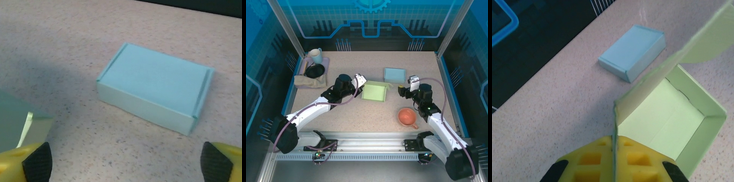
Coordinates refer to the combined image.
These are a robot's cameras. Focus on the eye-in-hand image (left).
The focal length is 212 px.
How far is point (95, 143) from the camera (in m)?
0.294
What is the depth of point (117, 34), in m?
0.462
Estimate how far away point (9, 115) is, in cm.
18.5
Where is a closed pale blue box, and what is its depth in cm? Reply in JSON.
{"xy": [154, 86], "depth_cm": 30.6}
